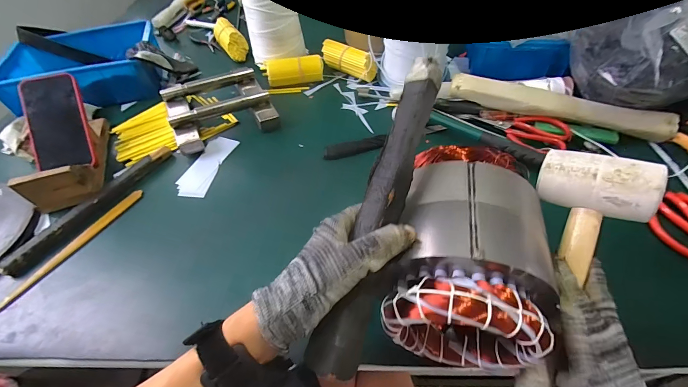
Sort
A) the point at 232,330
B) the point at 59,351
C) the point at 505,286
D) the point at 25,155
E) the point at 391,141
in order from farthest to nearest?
1. the point at 25,155
2. the point at 59,351
3. the point at 391,141
4. the point at 505,286
5. the point at 232,330

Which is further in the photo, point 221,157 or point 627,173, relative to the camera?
point 221,157

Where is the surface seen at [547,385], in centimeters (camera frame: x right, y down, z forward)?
(18.1, 17.0, 27.6)

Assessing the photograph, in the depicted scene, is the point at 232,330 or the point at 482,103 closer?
the point at 232,330

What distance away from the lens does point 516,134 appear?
516 mm

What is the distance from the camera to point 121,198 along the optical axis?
1.569ft

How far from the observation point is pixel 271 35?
62.7cm

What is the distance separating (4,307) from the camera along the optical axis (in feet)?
1.261

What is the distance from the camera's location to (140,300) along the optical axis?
382 millimetres

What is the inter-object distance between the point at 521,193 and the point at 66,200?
1.969 feet

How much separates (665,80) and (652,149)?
107 millimetres

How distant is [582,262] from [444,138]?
0.301 meters

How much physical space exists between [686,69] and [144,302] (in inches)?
30.46

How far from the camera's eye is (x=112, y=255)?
1.365 ft

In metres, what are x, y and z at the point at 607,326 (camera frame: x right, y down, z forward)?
(0.209, 0.106, 0.246)

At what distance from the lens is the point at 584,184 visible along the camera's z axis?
278 millimetres

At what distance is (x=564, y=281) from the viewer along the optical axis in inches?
10.57

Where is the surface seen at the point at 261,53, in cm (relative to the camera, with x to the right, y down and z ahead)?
(-17.6, -30.0, 66.4)

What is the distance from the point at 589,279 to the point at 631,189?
85 mm

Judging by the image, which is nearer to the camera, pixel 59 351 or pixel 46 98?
pixel 59 351

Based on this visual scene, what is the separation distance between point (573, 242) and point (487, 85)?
0.332 meters

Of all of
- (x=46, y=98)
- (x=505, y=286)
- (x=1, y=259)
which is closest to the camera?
(x=505, y=286)

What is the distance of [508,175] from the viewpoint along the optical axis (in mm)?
290
